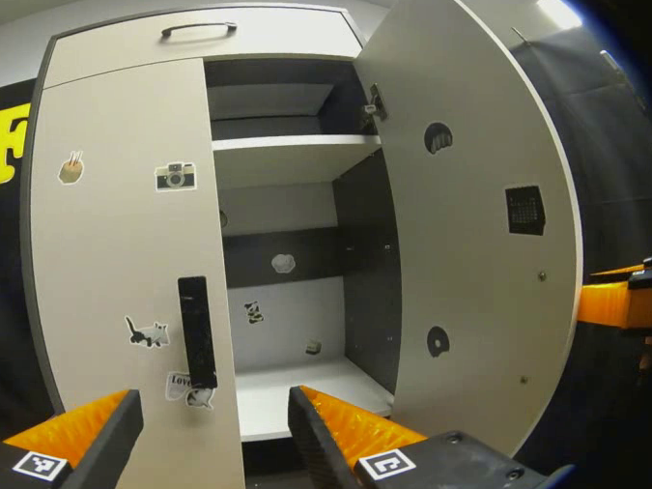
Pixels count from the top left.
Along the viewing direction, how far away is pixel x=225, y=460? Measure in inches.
about 13.5 in
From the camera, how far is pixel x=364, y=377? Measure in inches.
about 22.7 in
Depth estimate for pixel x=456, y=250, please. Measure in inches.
about 12.5 in
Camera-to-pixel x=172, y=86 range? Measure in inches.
about 13.1 in
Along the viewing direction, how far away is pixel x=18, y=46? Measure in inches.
about 18.9 in
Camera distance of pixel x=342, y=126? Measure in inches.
about 21.7 in
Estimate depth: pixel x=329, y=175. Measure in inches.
about 24.7 in
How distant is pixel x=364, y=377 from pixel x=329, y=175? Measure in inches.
about 18.2 in
